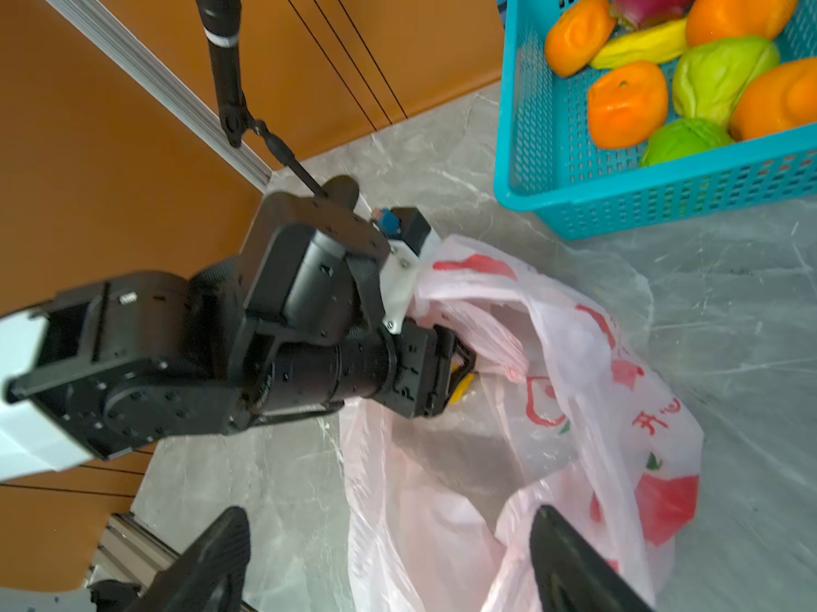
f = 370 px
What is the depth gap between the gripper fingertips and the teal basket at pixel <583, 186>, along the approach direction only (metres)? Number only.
0.232

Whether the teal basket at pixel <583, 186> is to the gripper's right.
Yep.

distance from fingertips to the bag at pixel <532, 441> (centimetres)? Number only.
26.6

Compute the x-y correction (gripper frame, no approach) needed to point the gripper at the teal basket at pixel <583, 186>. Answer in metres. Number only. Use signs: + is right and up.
(0.155, 0.044)

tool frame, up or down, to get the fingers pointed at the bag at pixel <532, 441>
down

